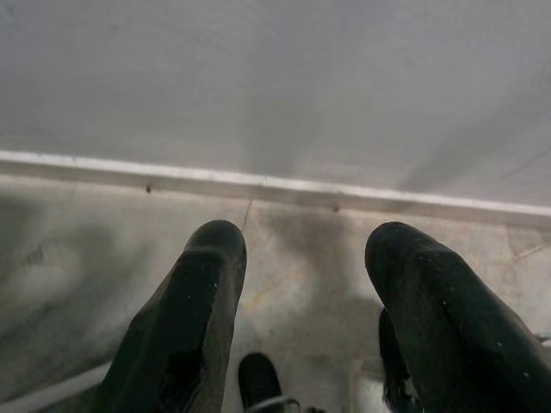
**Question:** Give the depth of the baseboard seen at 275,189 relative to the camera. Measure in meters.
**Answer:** 0.648 m.

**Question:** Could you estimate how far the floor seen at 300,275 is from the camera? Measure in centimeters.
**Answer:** 70.1 cm.

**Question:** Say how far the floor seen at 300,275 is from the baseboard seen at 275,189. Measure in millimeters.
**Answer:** 185 mm.

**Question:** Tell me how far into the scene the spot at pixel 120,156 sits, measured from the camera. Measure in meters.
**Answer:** 0.607 m.

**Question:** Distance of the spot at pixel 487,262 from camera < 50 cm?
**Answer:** No.

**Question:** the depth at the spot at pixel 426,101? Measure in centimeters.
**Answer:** 37.8 cm.

